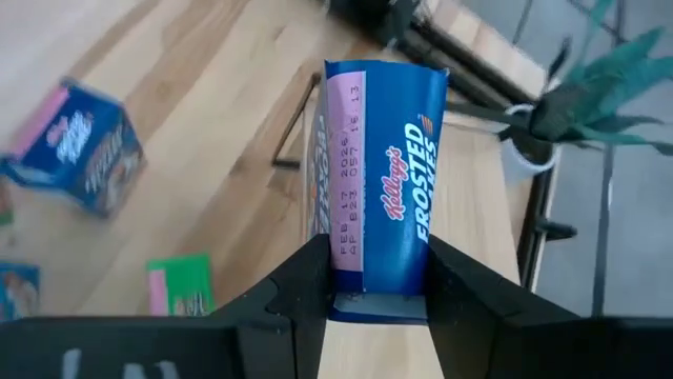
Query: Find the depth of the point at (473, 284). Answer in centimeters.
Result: 7.1 centimeters
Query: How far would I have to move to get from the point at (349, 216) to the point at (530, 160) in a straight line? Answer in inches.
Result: 18.1 inches
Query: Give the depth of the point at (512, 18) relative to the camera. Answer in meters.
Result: 2.080 meters
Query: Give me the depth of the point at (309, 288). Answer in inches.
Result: 2.8 inches
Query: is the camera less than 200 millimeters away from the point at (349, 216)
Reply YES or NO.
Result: YES
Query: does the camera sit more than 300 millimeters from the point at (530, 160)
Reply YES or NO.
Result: YES
